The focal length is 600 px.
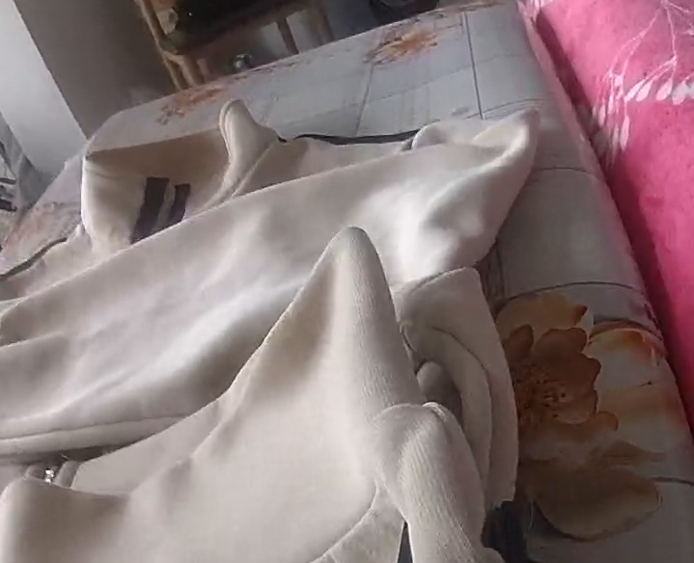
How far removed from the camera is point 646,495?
0.162 metres

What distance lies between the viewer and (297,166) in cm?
41.7

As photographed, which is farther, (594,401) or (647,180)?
(647,180)

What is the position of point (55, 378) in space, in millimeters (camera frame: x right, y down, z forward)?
(-178, 50, 324)

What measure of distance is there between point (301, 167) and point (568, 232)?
0.674 ft

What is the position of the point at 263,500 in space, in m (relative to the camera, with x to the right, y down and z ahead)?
(-0.032, 0.078, 0.204)

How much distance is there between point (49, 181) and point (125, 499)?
1.989 meters

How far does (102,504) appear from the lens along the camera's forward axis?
0.236 m

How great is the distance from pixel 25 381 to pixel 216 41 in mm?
1249

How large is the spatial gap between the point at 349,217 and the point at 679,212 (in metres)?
0.169

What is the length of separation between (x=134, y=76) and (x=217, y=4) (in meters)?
0.668

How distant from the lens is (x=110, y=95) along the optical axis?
1.873 metres

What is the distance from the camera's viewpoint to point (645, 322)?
0.729 feet

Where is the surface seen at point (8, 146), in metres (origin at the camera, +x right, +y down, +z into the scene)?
(-1.265, -0.544, 1.911)

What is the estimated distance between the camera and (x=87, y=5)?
1.761 m

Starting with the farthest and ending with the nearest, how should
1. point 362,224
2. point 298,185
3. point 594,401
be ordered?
point 298,185 > point 362,224 > point 594,401

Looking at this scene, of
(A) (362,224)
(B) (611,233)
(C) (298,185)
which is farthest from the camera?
(C) (298,185)

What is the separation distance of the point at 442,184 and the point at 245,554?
7.96 inches

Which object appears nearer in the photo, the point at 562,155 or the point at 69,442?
the point at 69,442

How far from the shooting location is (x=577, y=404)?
0.197 meters

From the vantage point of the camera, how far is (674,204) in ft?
0.857

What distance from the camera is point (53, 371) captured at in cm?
32.9

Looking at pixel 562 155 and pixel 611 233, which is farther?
pixel 562 155
